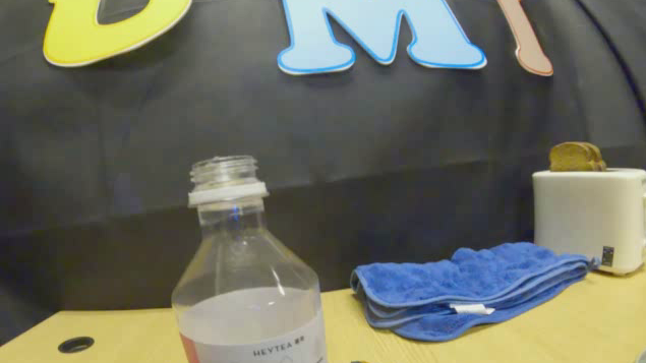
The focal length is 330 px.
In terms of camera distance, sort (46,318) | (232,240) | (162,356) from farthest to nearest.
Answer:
(46,318), (162,356), (232,240)

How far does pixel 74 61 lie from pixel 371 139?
0.480 m

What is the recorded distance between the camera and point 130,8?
39.8 centimetres

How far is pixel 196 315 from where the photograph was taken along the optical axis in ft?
0.300

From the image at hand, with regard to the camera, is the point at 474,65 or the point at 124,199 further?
the point at 474,65

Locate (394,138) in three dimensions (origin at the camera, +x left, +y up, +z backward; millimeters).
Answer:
(-104, 72, -464)

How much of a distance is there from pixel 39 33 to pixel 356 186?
63.6cm

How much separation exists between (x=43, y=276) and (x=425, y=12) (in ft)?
2.720

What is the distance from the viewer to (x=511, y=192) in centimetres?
51.1

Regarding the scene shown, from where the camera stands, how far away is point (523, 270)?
0.363 metres

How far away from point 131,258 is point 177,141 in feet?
0.677

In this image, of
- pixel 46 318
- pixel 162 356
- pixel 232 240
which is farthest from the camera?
pixel 46 318

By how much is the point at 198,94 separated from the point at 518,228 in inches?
22.98

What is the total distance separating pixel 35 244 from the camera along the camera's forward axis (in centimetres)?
36.5

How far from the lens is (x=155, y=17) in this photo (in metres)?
0.402

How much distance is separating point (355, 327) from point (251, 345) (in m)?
0.305

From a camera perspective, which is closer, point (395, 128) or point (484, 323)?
point (484, 323)

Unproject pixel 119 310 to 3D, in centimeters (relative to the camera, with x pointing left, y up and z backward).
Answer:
(33.2, -23.8, -41.9)

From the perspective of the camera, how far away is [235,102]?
42.2 cm

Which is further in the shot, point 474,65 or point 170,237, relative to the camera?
point 474,65

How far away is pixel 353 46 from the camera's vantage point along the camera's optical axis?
1.489ft

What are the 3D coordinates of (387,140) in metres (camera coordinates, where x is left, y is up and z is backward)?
(-0.093, 0.067, -0.461)

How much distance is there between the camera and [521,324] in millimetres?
291
